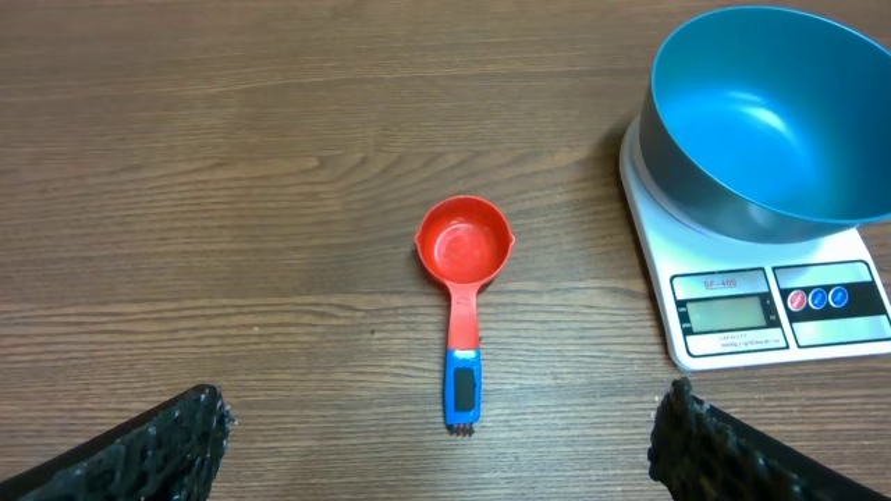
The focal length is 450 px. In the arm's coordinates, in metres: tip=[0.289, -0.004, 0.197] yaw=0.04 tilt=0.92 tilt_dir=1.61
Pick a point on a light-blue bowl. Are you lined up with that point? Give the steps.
Light-blue bowl: pixel (766, 116)
Spot straight below the gripper: (441, 456)
Gap right in the picture ≈ 0.243 m
Gap up in the picture ≈ 0.234 m
Picture right, in the arm's axes = (cos(yaw), sin(yaw)) = (cos(0.04), sin(0.04)) = (0.999, 0.040)
Picture up, in the arm's axes = (-sin(yaw), cos(yaw)) = (-0.040, 0.999)
Move = gap right · picture right + gap up · picture up = 0.243 · (0.999, 0.040) + 0.234 · (-0.040, 0.999) = (0.233, 0.243) m
Target = tip + move = (0.289, -0.004) + (0.233, 0.243) = (0.522, 0.239) m
Length of the move = √(0.233² + 0.243²) = 0.337 m
Lined up (within 0.02 m)? 0.337 ≥ 0.02, so no
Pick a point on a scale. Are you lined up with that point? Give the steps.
Scale: pixel (766, 304)
Spot straight below the gripper: (441, 456)
Gap right in the picture ≈ 0.217 m
Gap up in the picture ≈ 0.094 m
Picture right, in the arm's axes = (cos(yaw), sin(yaw)) = (cos(0.04), sin(0.04)) = (0.999, 0.040)
Picture up, in the arm's axes = (-sin(yaw), cos(yaw)) = (-0.040, 0.999)
Move = gap right · picture right + gap up · picture up = 0.217 · (0.999, 0.040) + 0.094 · (-0.040, 0.999) = (0.213, 0.103) m
Target = tip + move = (0.289, -0.004) + (0.213, 0.103) = (0.502, 0.099) m
Length of the move = √(0.213² + 0.103²) = 0.237 m
Lined up (within 0.02 m)? 0.237 ≥ 0.02, so no
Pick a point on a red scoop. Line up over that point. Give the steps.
Red scoop: pixel (462, 238)
Spot straight below the gripper: (441, 456)
Gap right in the picture ≈ 0.013 m
Gap up in the picture ≈ 0.144 m
Picture right, in the arm's axes = (cos(yaw), sin(yaw)) = (cos(0.04), sin(0.04)) = (0.999, 0.040)
Picture up, in the arm's axes = (-sin(yaw), cos(yaw)) = (-0.040, 0.999)
Move = gap right · picture right + gap up · picture up = 0.013 · (0.999, 0.040) + 0.144 · (-0.040, 0.999) = (0.007, 0.144) m
Target = tip + move = (0.289, -0.004) + (0.007, 0.144) = (0.296, 0.140) m
Length of the move = √(0.007² + 0.144²) = 0.144 m
Lined up before the move (within 0.02 m)? 0.144 ≥ 0.02, so no
